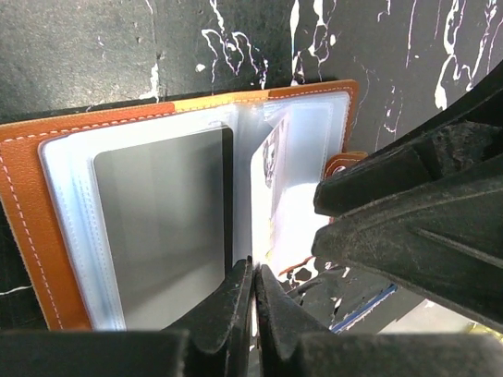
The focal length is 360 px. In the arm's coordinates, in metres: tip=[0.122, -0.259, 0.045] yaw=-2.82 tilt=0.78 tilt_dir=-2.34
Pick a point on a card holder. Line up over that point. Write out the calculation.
Card holder: at (52, 202)
Where the gripper would land: (214, 242)
Gap right in the image: about -0.059 m
Gap up in the image: about 0.042 m
Image right, in the arm's axes = (cos(yaw), sin(yaw)) = (cos(-2.82), sin(-2.82)) = (-0.949, -0.316)
Image up, in the arm's axes = (-sin(yaw), cos(yaw)) = (0.316, -0.949)
Move = gap right * image right + gap up * image up = -0.059 * (-0.949, -0.316) + 0.042 * (0.316, -0.949) = (0.069, -0.021) m
New position = tip + move = (0.122, -0.259) + (0.069, -0.021) = (0.191, -0.280) m
Length of the move = sqrt(0.069^2 + (-0.021)^2) = 0.072 m
Already lined up (within 0.02 m)? 0.072 >= 0.02, so no
